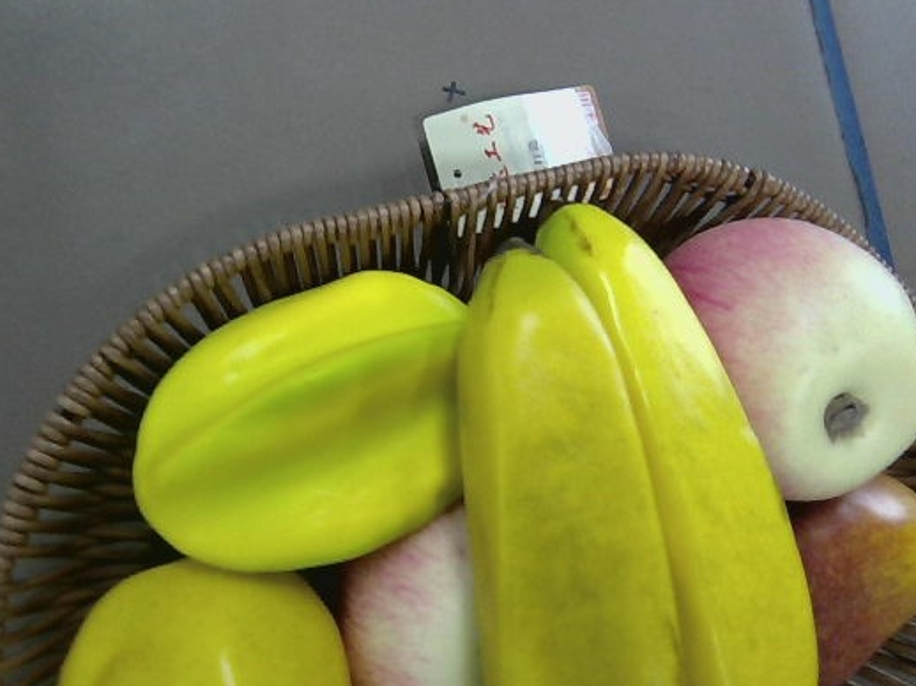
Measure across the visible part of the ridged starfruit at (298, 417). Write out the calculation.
Physical span ≈ 7.2 cm
Endpoints: (294, 569), (302, 291)
Span in pixels = √((302 − 294)² + (569 − 291)²) = 278 px
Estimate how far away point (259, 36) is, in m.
0.273
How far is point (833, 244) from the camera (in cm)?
23.1
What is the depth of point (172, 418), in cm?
20.3
